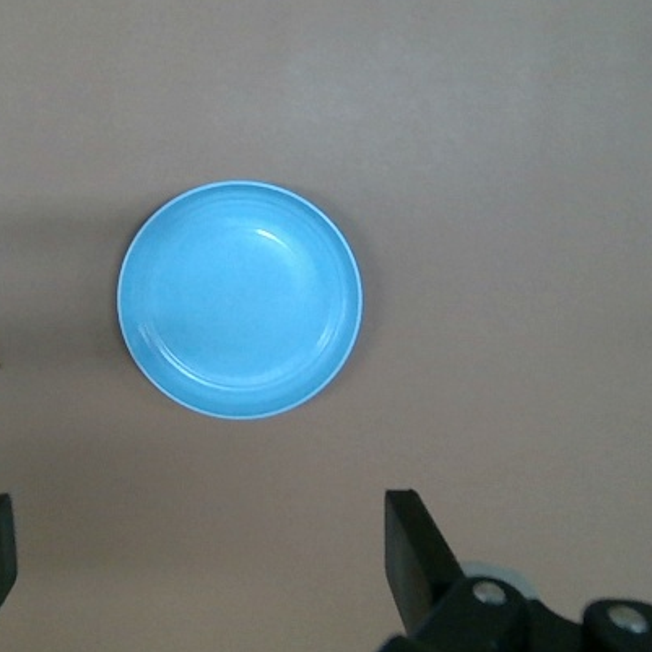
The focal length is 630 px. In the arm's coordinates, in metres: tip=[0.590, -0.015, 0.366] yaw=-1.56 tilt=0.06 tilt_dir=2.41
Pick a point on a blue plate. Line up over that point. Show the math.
Blue plate: pixel (241, 285)
Spot straight below the gripper: (243, 271)
Offset right in the picture: about -0.001 m
Offset up in the picture: about -0.012 m
Picture right, in the arm's axes = (cos(yaw), sin(yaw)) = (cos(-1.56), sin(-1.56)) = (0.011, -1.000)
Picture up, in the arm's axes = (-sin(yaw), cos(yaw)) = (1.000, 0.011)
Move = offset right * picture right + offset up * picture up = -0.001 * (0.011, -1.000) + (-0.012) * (1.000, 0.011) = (-0.012, 0.001) m
New position = tip + move = (0.590, -0.015) + (-0.012, 0.001) = (0.578, -0.014) m
Distance to move = sqrt((-0.012)^2 + 0.001^2) = 0.012 m
Already lined up (within 0.02 m)? 0.012 < 0.02, so yes
